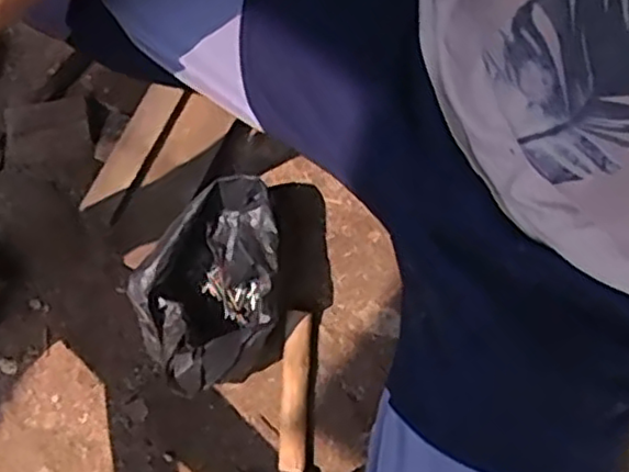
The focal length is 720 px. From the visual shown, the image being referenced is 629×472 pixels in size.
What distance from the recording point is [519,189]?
521 mm

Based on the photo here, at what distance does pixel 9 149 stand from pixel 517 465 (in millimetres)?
669

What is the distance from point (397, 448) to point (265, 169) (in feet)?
1.436

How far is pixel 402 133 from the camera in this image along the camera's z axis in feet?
1.810

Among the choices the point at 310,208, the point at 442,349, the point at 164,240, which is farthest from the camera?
the point at 310,208

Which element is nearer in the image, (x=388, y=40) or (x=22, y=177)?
(x=388, y=40)

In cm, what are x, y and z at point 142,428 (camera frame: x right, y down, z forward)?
(-18.9, 21.1, 78.8)

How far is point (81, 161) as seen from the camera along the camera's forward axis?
0.877 meters

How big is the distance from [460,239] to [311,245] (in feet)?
1.070

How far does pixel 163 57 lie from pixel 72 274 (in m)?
0.358

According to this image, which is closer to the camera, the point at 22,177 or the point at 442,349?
the point at 442,349

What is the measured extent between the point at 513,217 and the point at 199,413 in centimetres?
43.1

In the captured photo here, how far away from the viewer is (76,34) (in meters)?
0.571

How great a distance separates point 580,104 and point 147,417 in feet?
1.932

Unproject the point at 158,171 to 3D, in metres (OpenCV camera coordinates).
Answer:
(-0.176, -0.072, 0.812)

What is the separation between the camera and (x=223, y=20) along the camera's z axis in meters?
0.541

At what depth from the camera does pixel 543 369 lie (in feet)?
1.681

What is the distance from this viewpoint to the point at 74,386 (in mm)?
801

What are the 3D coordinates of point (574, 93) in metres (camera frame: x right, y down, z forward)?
(0.139, -0.076, 0.381)

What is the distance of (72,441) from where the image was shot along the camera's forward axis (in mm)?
789

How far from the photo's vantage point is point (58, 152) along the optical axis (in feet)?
2.848

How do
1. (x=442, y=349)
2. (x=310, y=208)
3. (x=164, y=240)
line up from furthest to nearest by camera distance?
(x=310, y=208)
(x=164, y=240)
(x=442, y=349)

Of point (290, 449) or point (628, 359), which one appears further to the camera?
point (290, 449)
